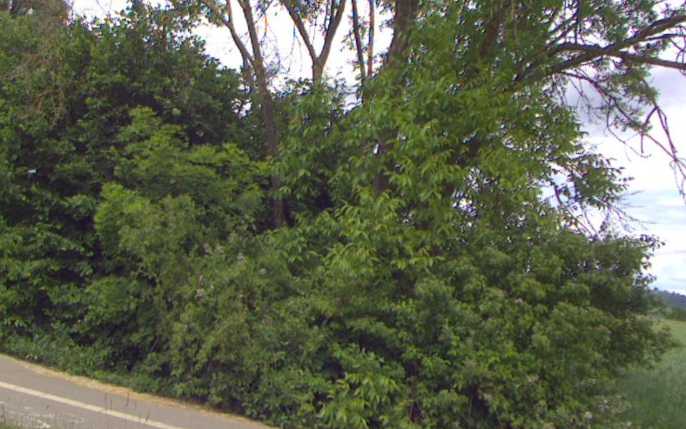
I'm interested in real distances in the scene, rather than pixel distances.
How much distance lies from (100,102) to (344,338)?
5.29 metres

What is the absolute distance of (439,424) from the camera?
10.4 meters

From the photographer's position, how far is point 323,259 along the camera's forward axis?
39.6ft

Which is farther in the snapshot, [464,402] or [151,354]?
[151,354]

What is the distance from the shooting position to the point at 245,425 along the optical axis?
10014 millimetres

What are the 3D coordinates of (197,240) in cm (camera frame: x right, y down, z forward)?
(-199, 33, 1154)

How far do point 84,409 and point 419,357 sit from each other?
4.01 metres

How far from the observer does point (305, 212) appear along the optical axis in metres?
13.5

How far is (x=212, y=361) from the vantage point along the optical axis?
36.0 feet

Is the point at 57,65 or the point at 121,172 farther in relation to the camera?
the point at 57,65

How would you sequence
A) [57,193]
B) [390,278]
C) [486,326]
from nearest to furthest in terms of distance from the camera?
[486,326]
[390,278]
[57,193]

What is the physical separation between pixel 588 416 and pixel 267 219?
597cm

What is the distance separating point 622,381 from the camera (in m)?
11.6

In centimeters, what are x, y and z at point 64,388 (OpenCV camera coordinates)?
(-347, 209, 1028)

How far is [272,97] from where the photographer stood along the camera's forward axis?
14.7m

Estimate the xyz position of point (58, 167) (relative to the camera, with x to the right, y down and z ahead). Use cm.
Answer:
(-430, -71, 1264)

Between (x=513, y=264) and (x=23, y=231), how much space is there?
7155mm

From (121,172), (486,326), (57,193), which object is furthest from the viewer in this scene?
(57,193)

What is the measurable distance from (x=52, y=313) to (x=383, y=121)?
5614 millimetres

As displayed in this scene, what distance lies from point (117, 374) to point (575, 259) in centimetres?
602

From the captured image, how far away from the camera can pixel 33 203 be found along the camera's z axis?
43.1ft

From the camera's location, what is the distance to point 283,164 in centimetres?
1314

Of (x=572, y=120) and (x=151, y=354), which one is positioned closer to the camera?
(x=151, y=354)
